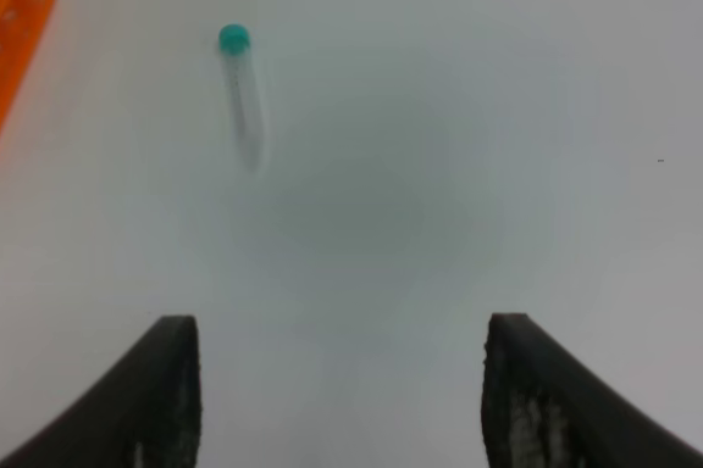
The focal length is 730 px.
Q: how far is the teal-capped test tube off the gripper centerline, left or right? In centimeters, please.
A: left: 5.5
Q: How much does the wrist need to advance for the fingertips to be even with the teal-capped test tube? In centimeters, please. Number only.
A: 37.4
